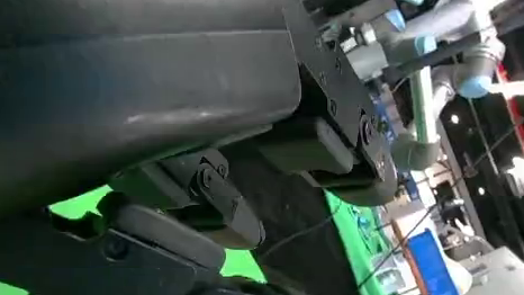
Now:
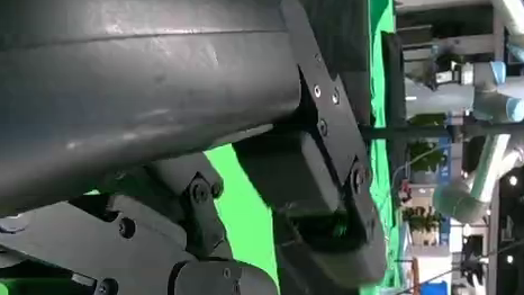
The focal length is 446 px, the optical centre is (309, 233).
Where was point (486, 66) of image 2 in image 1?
[382, 19]
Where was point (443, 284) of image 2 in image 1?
[427, 231]
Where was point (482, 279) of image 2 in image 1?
[465, 219]
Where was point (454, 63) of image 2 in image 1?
[353, 28]
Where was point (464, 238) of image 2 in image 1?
[433, 189]
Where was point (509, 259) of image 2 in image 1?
[481, 191]
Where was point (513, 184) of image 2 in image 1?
[456, 122]
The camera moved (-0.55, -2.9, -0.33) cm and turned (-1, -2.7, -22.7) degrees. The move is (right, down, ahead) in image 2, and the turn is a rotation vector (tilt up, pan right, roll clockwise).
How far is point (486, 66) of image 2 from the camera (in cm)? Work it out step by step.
Same point in image 1: (382, 19)
Lens distortion: small
Without the rotation = (382, 19) rotated by (1, 2.7, 22.7) degrees = (484, 57)
Disparity in y = 57 - 66 = -9 px, too small to triangulate
Estimated depth: about 144.3 cm
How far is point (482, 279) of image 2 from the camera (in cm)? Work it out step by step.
Same point in image 1: (465, 219)
Lens distortion: small
Without the rotation = (465, 219) rotated by (1, 2.7, 22.7) degrees = (483, 278)
Disparity in x = 483 - 482 = 1 px, too small to triangulate
Estimated depth: about 641.0 cm
